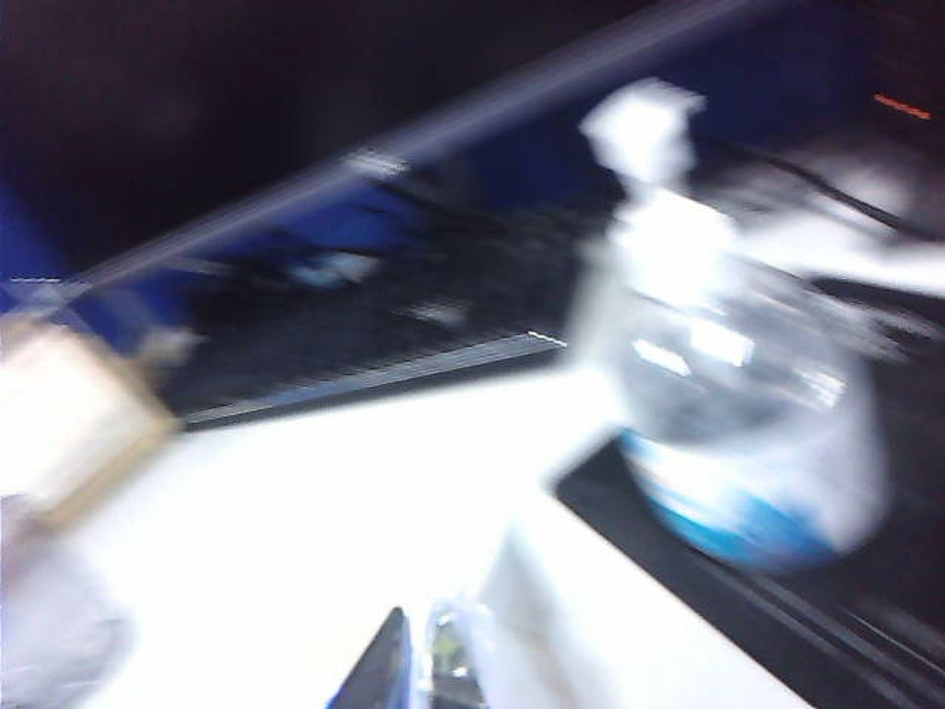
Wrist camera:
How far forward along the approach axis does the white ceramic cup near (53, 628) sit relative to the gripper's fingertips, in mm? 201
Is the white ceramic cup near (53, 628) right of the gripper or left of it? left
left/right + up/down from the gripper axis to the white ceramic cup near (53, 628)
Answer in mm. left: 263, then down: 286
